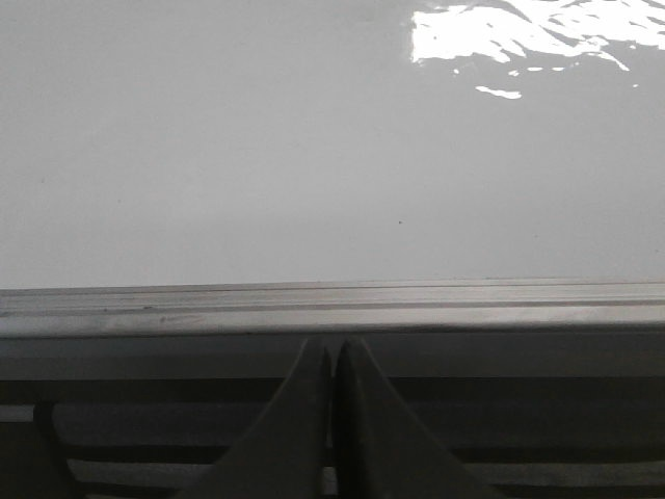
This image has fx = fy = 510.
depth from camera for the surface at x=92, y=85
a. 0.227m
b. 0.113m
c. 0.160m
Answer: a.
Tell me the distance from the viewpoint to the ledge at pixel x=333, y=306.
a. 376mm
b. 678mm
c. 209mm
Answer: c.
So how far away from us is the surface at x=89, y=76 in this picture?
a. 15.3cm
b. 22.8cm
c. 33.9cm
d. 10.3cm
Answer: b.
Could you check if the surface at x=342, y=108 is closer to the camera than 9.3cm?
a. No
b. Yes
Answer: a.
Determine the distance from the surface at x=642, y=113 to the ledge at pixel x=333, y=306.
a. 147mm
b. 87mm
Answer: a.
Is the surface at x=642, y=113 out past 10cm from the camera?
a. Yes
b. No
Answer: a.
